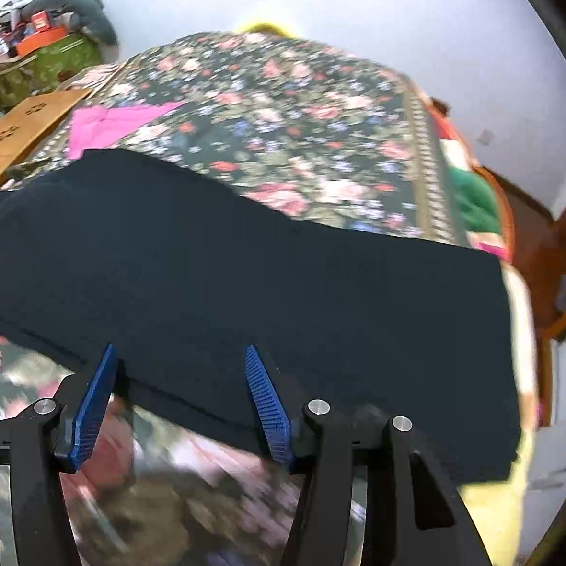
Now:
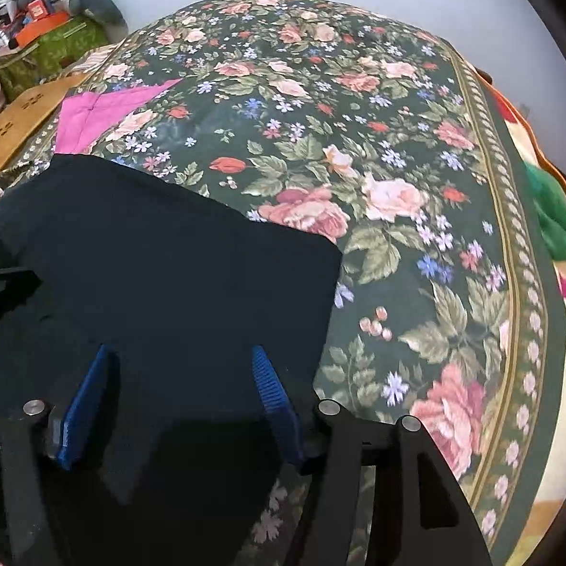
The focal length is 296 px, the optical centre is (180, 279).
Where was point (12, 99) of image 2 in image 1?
[8, 106]
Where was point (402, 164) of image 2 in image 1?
[349, 170]
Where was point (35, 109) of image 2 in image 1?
[40, 116]
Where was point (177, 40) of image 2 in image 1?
[175, 67]
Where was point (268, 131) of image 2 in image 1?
[251, 145]
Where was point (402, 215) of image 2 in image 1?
[345, 200]
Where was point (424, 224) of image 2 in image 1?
[360, 204]
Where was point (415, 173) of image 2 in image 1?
[358, 175]
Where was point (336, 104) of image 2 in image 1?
[303, 128]
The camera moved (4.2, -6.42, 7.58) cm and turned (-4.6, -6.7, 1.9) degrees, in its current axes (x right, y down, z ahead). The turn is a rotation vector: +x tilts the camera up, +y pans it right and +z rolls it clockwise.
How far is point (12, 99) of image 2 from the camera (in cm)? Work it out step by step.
In image 1: (8, 106)
Lens distortion: too large to triangulate
Depth: about 135.3 cm
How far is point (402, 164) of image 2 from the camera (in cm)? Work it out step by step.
In image 1: (349, 170)
Lens distortion: too large to triangulate
Depth: about 18.7 cm
